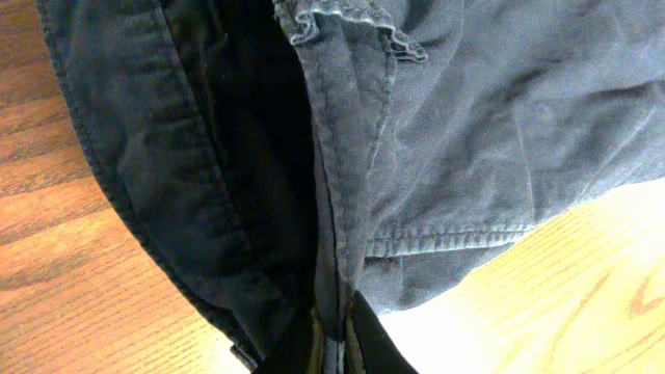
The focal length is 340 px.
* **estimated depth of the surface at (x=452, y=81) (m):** 0.178
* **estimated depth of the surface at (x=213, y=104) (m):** 0.144
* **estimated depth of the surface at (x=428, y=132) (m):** 0.176
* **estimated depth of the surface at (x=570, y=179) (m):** 0.203
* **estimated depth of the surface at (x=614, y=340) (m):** 0.255
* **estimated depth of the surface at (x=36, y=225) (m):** 0.135
